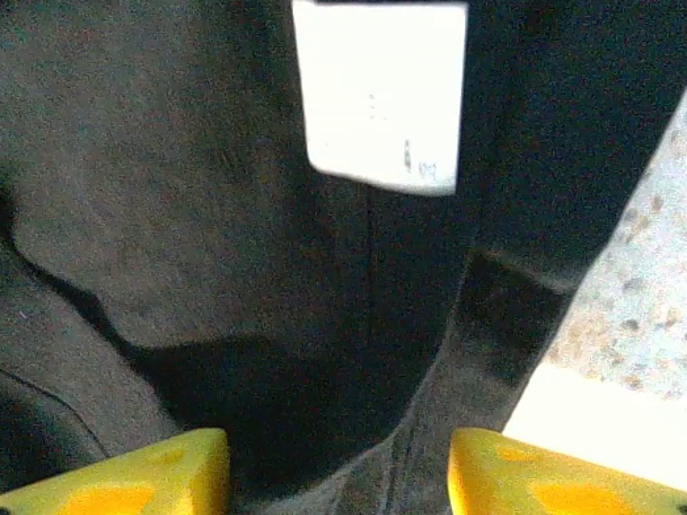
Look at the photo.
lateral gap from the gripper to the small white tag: right by 0.006 m
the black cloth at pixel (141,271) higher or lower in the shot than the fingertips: higher
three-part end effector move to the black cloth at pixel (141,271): left by 0.042 m, up by 0.022 m, forward by 0.029 m
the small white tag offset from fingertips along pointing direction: 0.015 m
